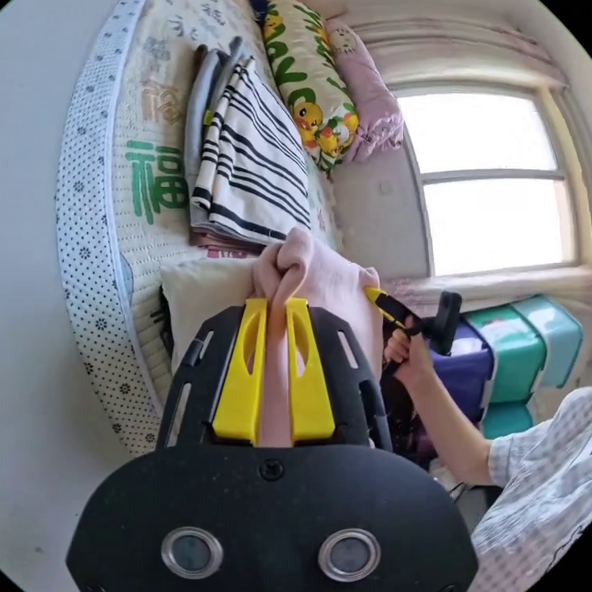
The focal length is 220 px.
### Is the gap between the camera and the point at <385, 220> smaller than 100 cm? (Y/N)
N

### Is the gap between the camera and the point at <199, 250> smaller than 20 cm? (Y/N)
N

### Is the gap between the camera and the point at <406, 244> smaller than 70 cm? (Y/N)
N

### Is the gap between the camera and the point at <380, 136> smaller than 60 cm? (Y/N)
N

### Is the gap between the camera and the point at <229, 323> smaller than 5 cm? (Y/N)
N

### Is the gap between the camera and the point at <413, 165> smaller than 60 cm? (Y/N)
N

